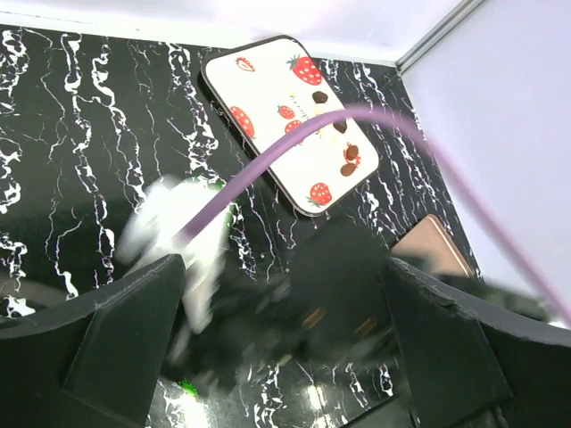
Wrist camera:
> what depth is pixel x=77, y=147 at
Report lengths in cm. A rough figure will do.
The depth is 49 centimetres.
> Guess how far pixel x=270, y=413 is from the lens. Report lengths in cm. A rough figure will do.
That's 50 centimetres.
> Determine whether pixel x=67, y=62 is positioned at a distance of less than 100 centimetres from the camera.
Yep
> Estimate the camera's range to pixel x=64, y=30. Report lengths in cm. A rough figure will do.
The camera is 53 centimetres from pixel x=64, y=30.
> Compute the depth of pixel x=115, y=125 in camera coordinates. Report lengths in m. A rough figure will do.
0.53 metres from the camera.
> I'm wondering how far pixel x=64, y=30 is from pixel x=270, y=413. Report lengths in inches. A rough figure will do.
About 26 inches apart.
